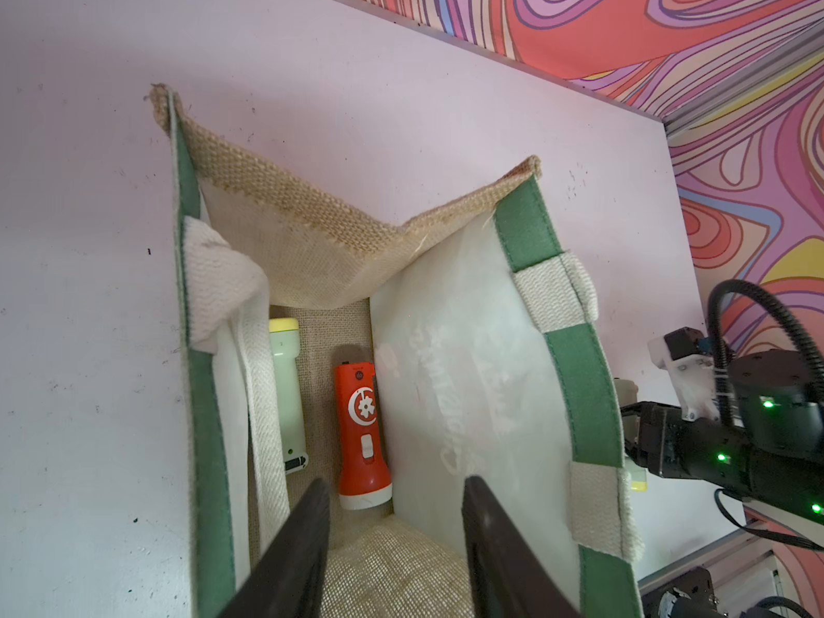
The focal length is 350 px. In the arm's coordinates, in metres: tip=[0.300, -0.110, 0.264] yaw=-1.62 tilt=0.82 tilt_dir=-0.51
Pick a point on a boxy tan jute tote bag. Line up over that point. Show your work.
Boxy tan jute tote bag: pixel (327, 249)
Where the gripper would land: (274, 427)
Gap right in the picture ≈ -0.004 m
Gap up in the picture ≈ 0.094 m
Picture right, in the arm's axes = (cos(yaw), sin(yaw)) = (cos(-1.62), sin(-1.62)) = (-0.049, -0.999)
Picture up, in the arm's axes = (-sin(yaw), cos(yaw)) = (0.999, -0.049)
Move = gap right * picture right + gap up * picture up = -0.004 * (-0.049, -0.999) + 0.094 * (0.999, -0.049) = (0.094, -0.001) m
Goal = tip + move = (0.300, -0.110) + (0.094, -0.001) = (0.394, -0.111) m
Distance to move = sqrt(0.094^2 + (-0.001)^2) = 0.094 m
Lined up before the move (within 0.02 m)? 0.094 >= 0.02, so no
